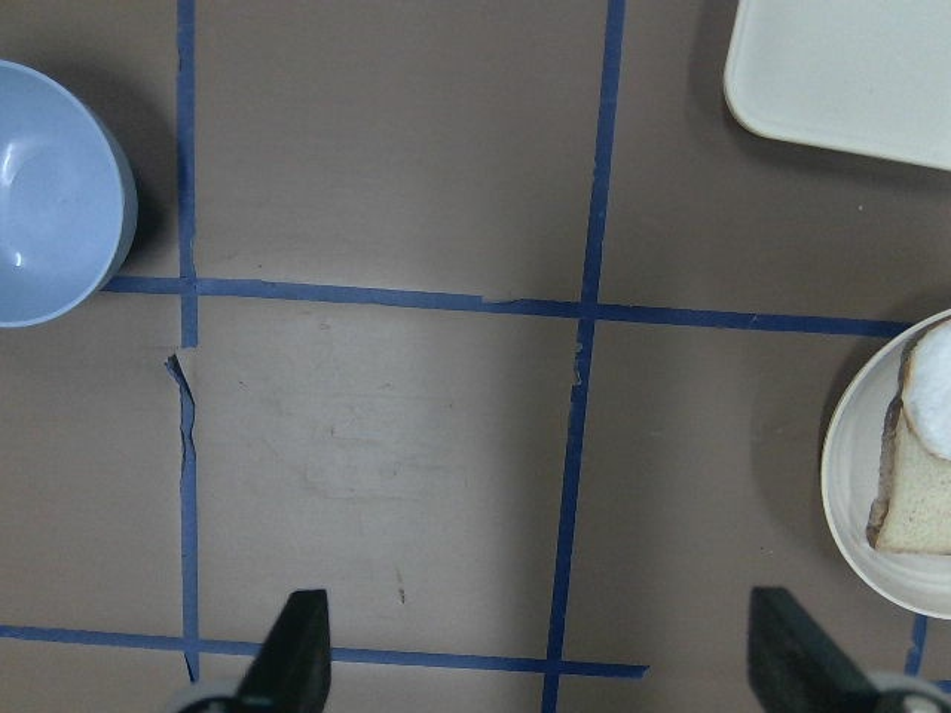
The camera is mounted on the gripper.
Q1. Along the gripper's pointing direction, would the plate located at (913, 580) lie beyond a 20 centimeters advance?
A1. Yes.

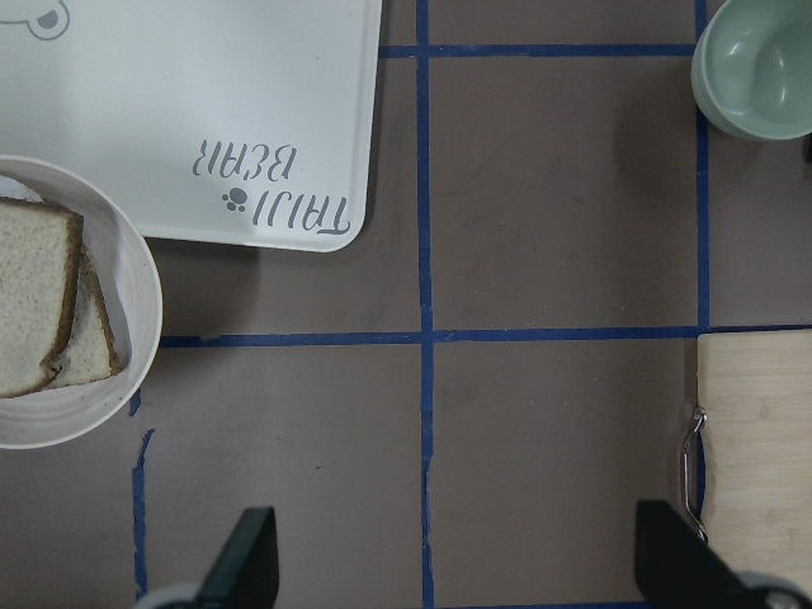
Q2. Along the gripper's pointing direction, would the bread located at (41, 234) lie beyond a 20 centimeters advance?
A2. Yes.

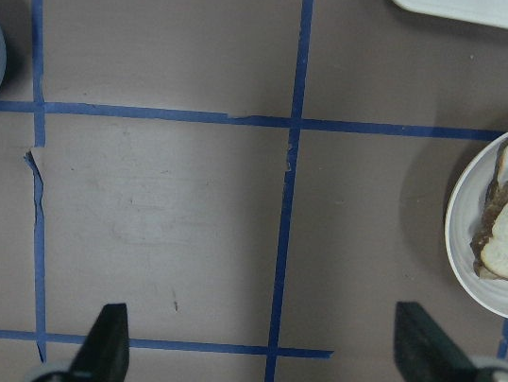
Q3. Along the gripper's pointing direction, would the bread located at (497, 245) lie beyond a 10 centimeters advance?
A3. Yes.

